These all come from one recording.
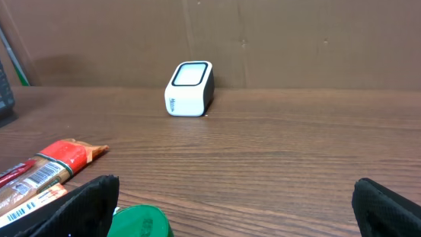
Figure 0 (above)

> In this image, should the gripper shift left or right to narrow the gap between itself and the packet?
left
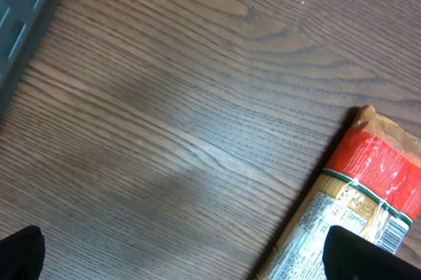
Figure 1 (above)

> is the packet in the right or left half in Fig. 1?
right
